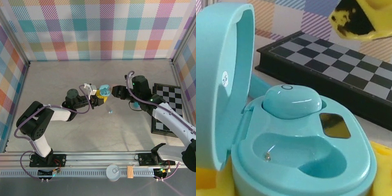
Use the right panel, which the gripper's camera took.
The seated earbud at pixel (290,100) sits 8cm from the camera.
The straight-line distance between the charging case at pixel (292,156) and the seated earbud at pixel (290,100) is 2cm.
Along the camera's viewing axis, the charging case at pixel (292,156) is 7cm out.
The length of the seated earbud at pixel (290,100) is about 2cm.
